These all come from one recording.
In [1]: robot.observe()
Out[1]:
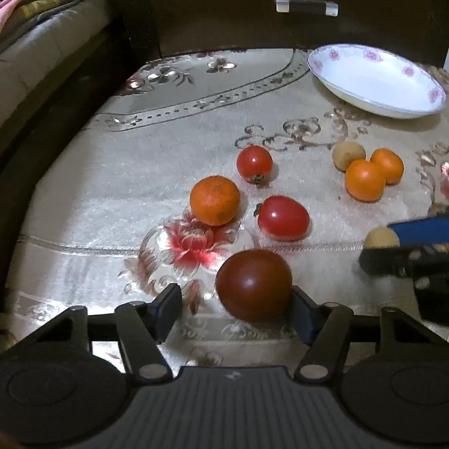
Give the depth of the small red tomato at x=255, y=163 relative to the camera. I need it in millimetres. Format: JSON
{"estimate_mm": 197}
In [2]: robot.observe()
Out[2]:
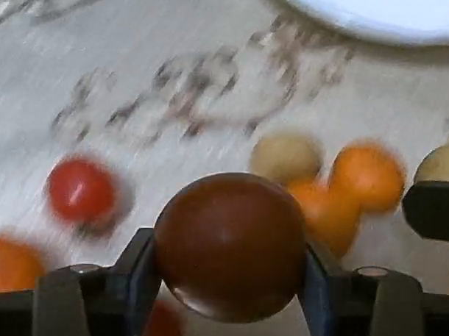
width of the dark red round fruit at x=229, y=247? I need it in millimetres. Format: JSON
{"estimate_mm": 36}
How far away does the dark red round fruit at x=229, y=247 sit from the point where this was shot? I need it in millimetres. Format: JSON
{"estimate_mm": 118}
